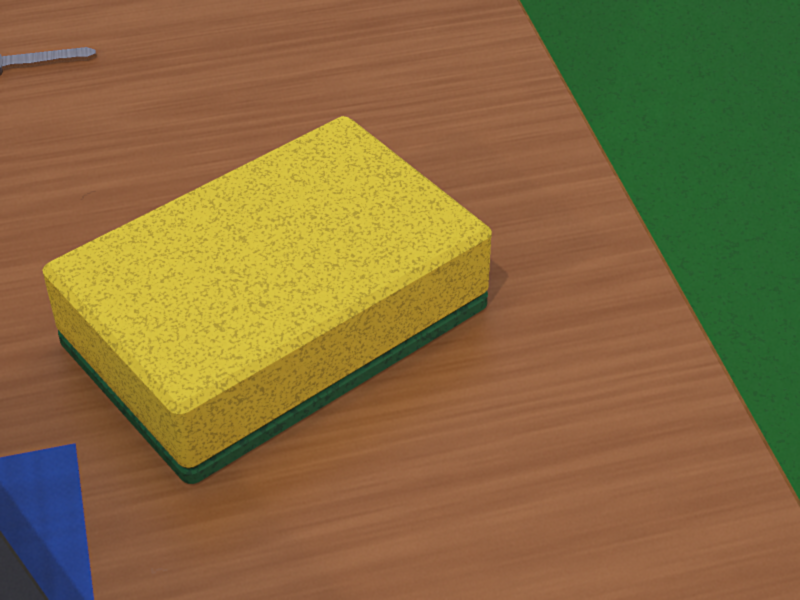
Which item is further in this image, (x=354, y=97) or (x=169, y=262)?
(x=354, y=97)

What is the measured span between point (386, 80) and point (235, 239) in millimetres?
124

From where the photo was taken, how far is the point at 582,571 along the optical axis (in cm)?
35.9

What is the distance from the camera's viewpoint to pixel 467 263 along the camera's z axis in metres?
0.40

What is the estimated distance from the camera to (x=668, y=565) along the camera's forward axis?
0.36 meters

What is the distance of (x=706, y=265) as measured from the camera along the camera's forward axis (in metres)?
1.45

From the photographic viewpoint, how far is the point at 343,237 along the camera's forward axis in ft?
1.31

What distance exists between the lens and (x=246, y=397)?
0.37 meters

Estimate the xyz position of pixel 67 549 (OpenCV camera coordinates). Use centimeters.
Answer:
(-8.3, 6.2, 36.3)

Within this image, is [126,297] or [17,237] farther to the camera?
[17,237]

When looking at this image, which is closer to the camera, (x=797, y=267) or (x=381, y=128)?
(x=381, y=128)

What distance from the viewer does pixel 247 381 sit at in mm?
366

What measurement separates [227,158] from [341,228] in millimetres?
84

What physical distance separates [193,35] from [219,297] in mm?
168

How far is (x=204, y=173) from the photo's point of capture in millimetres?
466

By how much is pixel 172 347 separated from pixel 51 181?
4.65 inches

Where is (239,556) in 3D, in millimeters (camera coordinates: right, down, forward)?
(-40, 64, 362)

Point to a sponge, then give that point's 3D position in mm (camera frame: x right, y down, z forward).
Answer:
(268,293), at (-35, -2, 383)
